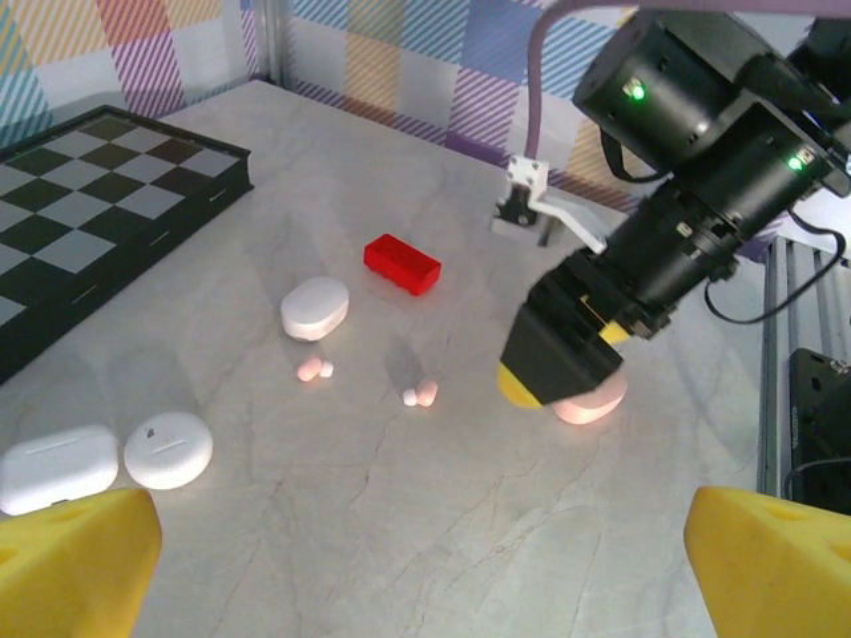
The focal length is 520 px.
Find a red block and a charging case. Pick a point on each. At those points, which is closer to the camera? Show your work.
Red block: pixel (388, 255), depth ≈ 45.9 cm
Charging case: pixel (314, 309), depth ≈ 39.9 cm
Compare the depths: 39.9 < 45.9
Answer: charging case
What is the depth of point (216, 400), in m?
0.358
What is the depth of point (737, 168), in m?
0.251
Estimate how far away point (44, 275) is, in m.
0.367
